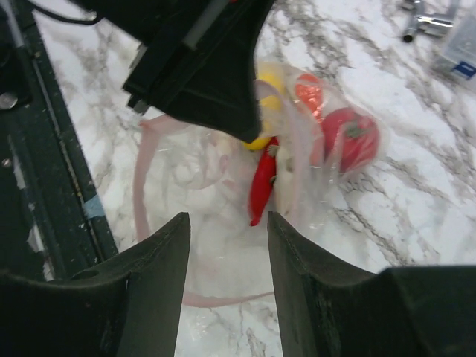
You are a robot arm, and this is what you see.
[request] If a spotlight crossed the photo starting at the left edge, would it light the red tomato at (359, 140) after or before lighting the centre?
[reply] After
[request] Which side edge of the image is the red tomato at (359, 140) close to, left or right?
[reply] Right
